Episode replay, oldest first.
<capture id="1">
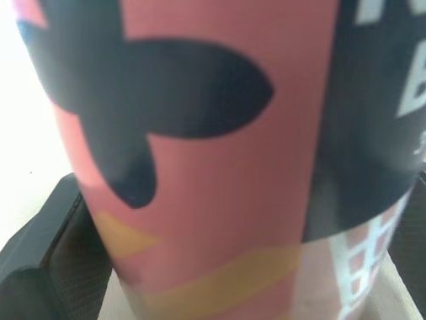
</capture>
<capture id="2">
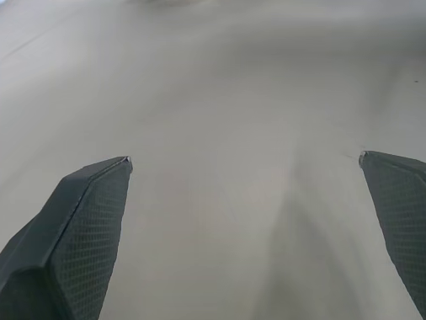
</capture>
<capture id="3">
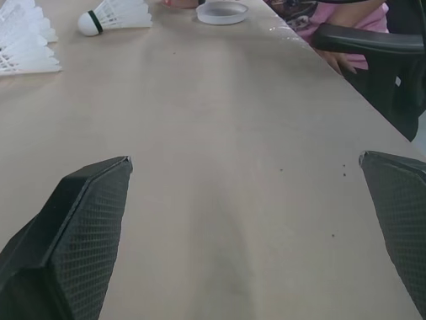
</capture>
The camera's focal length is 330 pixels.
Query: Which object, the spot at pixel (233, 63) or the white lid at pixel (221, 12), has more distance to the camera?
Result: The white lid at pixel (221, 12).
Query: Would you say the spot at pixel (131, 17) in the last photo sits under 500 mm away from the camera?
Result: Yes.
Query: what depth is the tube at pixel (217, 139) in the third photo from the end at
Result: 43 mm.
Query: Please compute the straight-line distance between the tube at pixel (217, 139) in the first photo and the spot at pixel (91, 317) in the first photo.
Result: 49 mm.
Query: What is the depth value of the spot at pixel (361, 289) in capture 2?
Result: 102 mm.
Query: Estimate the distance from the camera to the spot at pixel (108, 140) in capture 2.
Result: 169 mm.
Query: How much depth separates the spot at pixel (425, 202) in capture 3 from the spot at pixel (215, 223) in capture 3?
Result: 97 mm.
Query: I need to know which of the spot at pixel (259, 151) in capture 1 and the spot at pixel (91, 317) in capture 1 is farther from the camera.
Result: The spot at pixel (91, 317) in capture 1.
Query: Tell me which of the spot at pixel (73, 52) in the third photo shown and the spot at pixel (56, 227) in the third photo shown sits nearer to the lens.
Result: The spot at pixel (56, 227) in the third photo shown.
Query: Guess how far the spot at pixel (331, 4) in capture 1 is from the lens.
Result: 34 mm.
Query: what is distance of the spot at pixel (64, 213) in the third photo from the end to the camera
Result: 63 mm.
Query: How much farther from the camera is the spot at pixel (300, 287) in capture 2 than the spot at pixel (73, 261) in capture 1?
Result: 44 mm.
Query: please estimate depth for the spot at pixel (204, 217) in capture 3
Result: 170 mm.
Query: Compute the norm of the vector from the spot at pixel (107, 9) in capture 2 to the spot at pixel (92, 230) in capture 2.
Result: 336 mm.
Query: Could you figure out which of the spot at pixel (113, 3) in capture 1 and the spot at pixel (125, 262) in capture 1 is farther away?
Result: The spot at pixel (125, 262) in capture 1.
